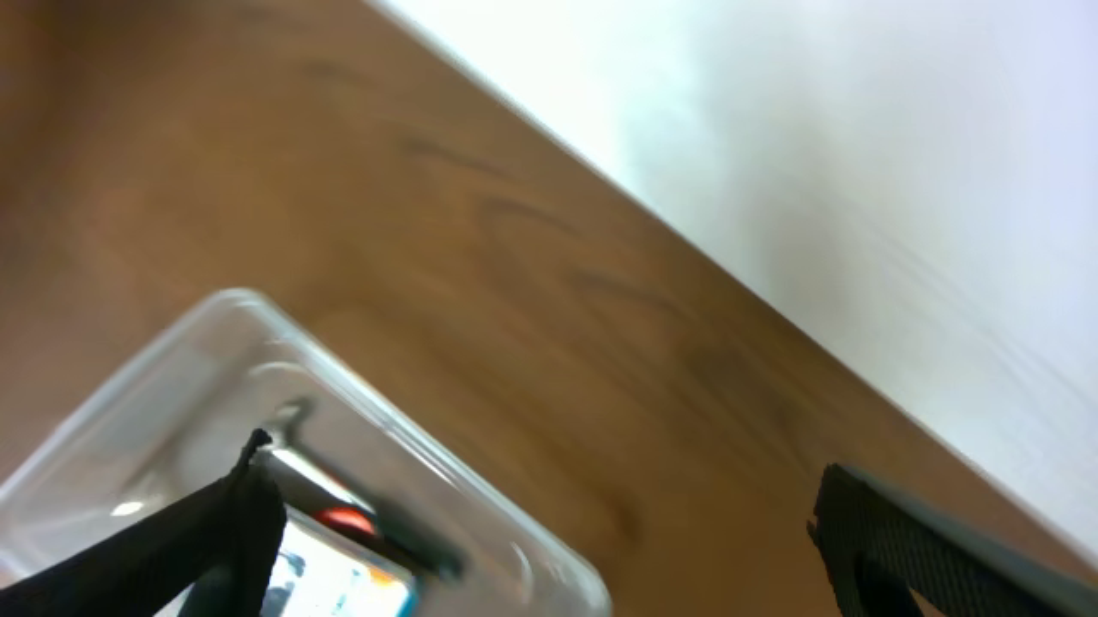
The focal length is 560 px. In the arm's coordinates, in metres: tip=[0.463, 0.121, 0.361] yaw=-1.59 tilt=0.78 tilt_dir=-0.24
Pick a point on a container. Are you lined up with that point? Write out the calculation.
Container: pixel (146, 444)
Spot straight below the gripper: (446, 499)
Offset right in the image ≈ -0.221 m
Offset up in the image ≈ 0.035 m
Image right, in the arm's axes = (cos(yaw), sin(yaw)) = (cos(-1.59), sin(-1.59)) = (-0.019, -1.000)
Image up, in the arm's axes = (-sin(yaw), cos(yaw)) = (1.000, -0.019)
Move = offset right × image right + offset up × image up = -0.221 × (-0.019, -1.000) + 0.035 × (1.000, -0.019) = (0.039, 0.220) m
Goal = tip + move = (0.463, 0.121) + (0.039, 0.220) = (0.502, 0.341) m
Distance to move = √(0.039² + 0.220²) = 0.223 m
Lined up (within 0.02 m)? 0.223 ≥ 0.02, so no
